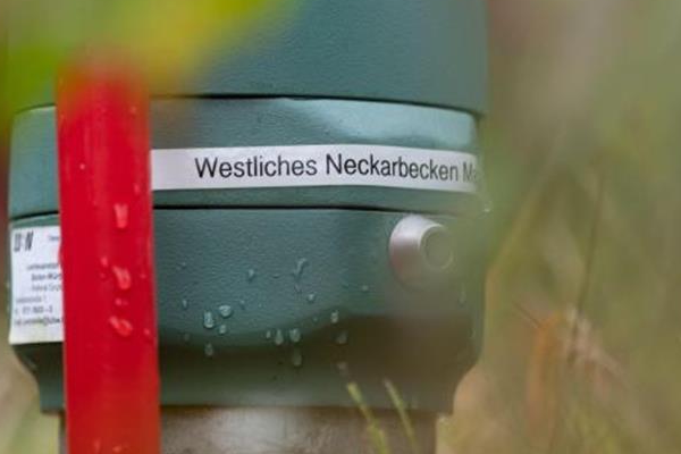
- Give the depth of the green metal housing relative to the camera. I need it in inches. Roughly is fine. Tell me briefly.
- Approximately 38 inches.
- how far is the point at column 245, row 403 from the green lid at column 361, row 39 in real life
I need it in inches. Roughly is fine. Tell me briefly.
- About 4 inches.
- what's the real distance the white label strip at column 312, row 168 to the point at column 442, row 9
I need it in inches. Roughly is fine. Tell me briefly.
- Just about 3 inches.
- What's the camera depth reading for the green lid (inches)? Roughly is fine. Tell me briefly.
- Close to 38 inches.
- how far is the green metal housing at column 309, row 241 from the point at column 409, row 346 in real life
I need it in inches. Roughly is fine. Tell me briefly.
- About 2 inches apart.
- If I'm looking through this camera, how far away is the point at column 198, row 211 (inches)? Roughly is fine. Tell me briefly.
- 38 inches or so.
